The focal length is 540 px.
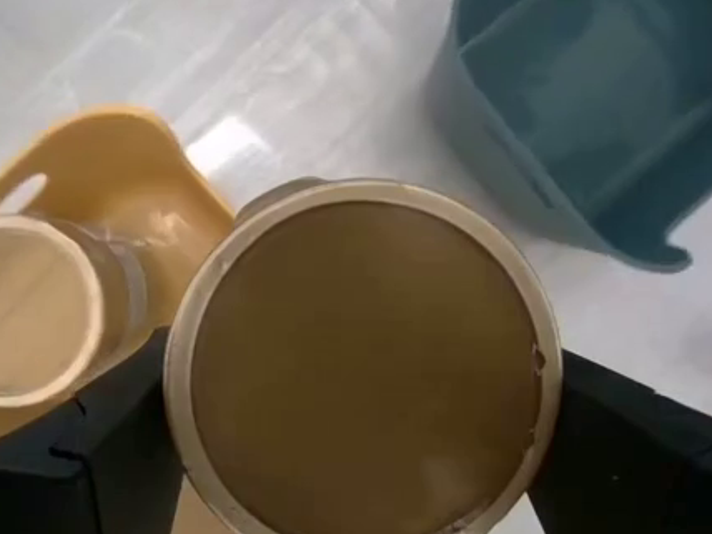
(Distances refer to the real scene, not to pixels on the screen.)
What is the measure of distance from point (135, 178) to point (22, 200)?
0.058m

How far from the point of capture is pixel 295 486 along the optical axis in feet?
0.234

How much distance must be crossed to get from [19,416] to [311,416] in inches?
8.25

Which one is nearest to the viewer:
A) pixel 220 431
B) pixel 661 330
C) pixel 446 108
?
pixel 220 431

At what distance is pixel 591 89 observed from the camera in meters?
0.298

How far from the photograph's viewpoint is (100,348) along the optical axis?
0.159 metres

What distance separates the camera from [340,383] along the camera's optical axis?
0.236 feet

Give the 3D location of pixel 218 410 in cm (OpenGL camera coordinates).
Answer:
(-1.8, -1.9, -7.1)

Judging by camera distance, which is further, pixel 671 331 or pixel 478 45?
pixel 671 331

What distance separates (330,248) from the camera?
73 millimetres

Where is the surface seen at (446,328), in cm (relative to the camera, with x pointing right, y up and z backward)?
(1.2, -0.8, -7.4)

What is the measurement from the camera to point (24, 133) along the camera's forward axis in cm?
24.8

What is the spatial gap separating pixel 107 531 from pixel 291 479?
0.024 m

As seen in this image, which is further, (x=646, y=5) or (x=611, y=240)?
(x=646, y=5)

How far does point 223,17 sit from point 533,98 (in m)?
0.165

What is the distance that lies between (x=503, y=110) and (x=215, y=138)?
14.9 cm

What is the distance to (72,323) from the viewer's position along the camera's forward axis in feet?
0.497

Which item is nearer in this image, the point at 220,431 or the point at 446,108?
the point at 220,431

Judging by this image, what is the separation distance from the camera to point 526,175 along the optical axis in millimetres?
228

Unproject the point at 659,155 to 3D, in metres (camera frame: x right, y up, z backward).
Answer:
(0.160, 0.059, -0.305)

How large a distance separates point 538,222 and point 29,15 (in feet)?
0.879

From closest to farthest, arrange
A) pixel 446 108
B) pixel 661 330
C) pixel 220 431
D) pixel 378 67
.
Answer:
pixel 220 431, pixel 446 108, pixel 378 67, pixel 661 330

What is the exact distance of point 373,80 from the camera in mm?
281
